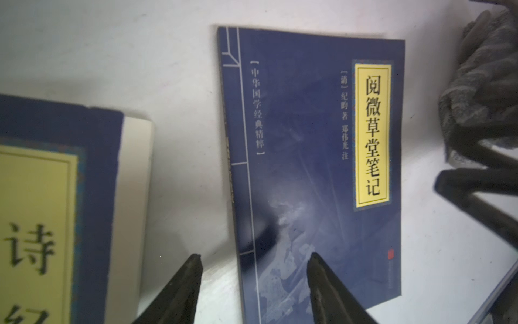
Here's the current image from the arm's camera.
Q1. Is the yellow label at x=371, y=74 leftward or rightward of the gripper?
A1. Right

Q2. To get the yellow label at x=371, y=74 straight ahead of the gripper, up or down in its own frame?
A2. Up

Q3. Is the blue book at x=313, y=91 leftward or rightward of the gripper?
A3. Right

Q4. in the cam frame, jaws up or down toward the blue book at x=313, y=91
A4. Up

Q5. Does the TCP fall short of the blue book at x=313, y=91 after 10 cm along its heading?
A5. No

